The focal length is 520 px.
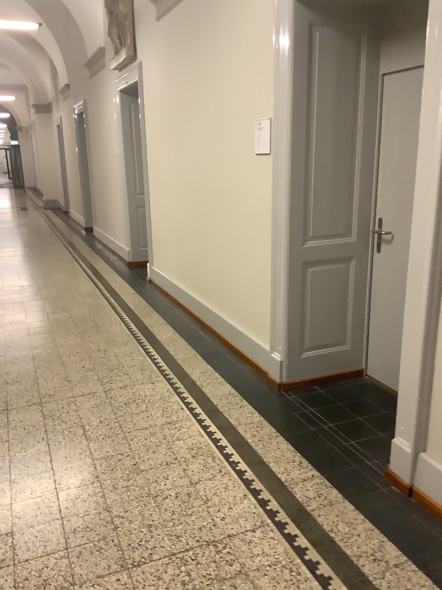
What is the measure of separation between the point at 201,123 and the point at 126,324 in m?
1.90

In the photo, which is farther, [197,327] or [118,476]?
[197,327]

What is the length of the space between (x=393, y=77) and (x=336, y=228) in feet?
3.12

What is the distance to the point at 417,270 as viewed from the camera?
214 cm

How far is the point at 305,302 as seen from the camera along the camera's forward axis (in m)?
3.39

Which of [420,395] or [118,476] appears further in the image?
[118,476]

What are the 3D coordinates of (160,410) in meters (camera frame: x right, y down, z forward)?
(-0.37, 0.71, 3.21)

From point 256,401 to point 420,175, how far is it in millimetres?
1790

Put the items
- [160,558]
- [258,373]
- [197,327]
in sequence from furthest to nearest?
[197,327] > [258,373] > [160,558]

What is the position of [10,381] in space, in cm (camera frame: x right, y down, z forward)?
(-147, 60, 365)

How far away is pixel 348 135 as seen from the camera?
127 inches

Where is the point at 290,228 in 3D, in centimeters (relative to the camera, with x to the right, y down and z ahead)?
(43, -41, 320)

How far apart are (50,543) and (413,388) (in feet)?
5.41

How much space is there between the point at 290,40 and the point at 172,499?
2.52 m

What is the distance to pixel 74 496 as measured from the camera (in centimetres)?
240

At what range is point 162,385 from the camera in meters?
3.55

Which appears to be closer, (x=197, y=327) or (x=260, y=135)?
(x=260, y=135)

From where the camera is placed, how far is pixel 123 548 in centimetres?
208

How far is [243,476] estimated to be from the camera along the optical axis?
2523 millimetres

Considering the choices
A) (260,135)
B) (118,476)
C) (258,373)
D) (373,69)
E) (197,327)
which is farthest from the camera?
(197,327)

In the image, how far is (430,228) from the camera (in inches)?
80.1

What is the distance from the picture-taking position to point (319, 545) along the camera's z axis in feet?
6.79

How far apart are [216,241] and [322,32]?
72.7 inches
